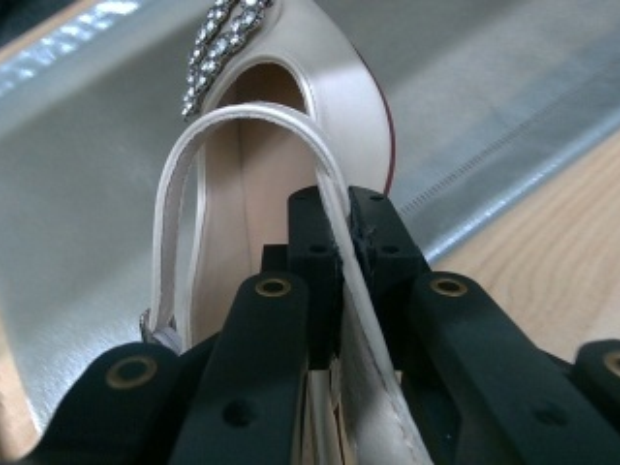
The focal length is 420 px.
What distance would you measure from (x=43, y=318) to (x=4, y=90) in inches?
6.62

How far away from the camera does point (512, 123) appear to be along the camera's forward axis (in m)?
0.204

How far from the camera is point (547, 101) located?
0.671 ft

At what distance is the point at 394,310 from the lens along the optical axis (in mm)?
87

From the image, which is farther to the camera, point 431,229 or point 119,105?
point 119,105

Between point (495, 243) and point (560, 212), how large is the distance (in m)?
0.032

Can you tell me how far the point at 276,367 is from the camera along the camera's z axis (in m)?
0.060

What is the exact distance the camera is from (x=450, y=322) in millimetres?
68

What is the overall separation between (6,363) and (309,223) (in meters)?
0.193

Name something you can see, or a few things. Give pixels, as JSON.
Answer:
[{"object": "cream high-heeled shoe", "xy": [301, 107]}]

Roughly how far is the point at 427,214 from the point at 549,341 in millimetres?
72

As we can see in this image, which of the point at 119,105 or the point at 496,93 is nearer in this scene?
the point at 496,93

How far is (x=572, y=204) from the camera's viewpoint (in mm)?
186

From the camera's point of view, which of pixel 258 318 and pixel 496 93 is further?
pixel 496 93

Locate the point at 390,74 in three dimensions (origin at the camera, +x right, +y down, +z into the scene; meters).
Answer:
(0.043, -0.085, 0.227)

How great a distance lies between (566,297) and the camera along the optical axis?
173 millimetres

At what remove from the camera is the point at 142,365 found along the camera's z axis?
0.203 feet

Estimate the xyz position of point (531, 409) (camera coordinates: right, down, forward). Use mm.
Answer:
(27, 22, 51)
